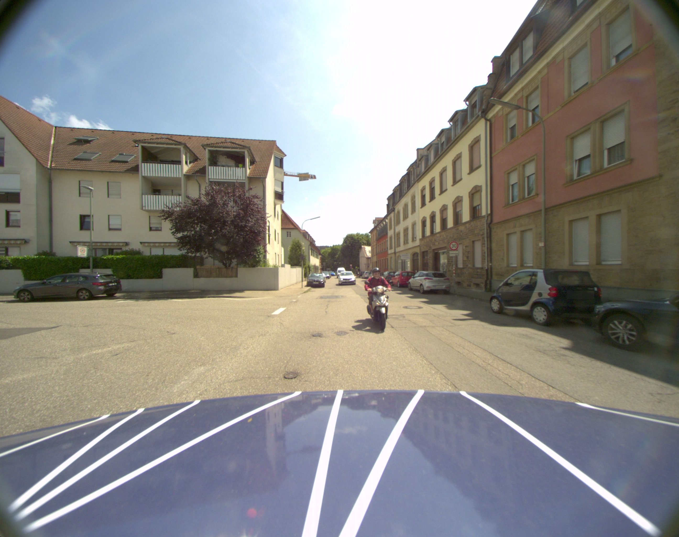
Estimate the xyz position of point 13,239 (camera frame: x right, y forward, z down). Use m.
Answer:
(-24.25, 17.67, -2.34)

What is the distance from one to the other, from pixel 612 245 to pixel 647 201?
5.37 ft

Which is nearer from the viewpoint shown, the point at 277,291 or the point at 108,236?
the point at 277,291

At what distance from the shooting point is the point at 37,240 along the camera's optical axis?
17.9 metres

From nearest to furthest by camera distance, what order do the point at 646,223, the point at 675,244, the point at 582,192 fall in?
the point at 675,244 → the point at 646,223 → the point at 582,192

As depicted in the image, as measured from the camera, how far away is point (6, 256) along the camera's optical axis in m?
17.6

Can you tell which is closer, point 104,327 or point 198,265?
point 104,327

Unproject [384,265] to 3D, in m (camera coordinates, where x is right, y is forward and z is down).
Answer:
(8.51, 46.45, -1.13)

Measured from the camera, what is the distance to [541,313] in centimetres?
621

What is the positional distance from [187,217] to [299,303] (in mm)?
9950

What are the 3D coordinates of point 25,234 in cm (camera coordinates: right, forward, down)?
(-2345, 1775, -276)

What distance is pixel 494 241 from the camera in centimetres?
1416

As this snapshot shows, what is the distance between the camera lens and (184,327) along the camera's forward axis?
703cm

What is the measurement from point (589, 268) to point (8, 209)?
116ft

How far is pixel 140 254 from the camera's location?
1968 cm

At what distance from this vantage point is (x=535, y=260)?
11.4 meters

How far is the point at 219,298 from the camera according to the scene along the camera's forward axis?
14.1 metres

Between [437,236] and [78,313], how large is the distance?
77.5 feet

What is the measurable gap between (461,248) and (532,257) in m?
6.54

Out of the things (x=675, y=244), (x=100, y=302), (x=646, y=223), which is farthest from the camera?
(x=100, y=302)

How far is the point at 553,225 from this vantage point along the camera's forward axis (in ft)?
34.0

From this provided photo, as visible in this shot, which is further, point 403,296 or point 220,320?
point 403,296

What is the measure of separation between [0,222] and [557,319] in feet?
108
